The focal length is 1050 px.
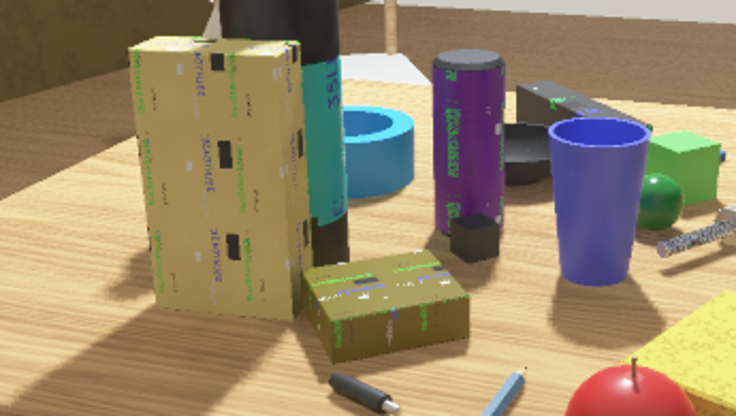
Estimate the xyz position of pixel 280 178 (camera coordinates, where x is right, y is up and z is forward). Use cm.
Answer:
(-5.2, 1.8, 63.2)

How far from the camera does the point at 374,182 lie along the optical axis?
0.863m

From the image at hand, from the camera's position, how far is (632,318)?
64.7 centimetres

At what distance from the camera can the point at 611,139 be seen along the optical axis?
0.705 meters

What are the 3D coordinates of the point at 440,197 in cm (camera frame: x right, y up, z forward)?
(5.3, 0.8, 77.1)

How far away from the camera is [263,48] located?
2.051 feet

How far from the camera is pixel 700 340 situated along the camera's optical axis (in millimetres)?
547

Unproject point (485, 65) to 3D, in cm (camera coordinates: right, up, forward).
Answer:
(8.2, 10.0, 72.7)

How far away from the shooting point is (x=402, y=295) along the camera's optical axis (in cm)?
62.9

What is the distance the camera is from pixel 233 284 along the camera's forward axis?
2.195 feet

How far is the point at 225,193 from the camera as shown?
2.123 ft

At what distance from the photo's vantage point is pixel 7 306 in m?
0.707

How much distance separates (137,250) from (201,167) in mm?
162
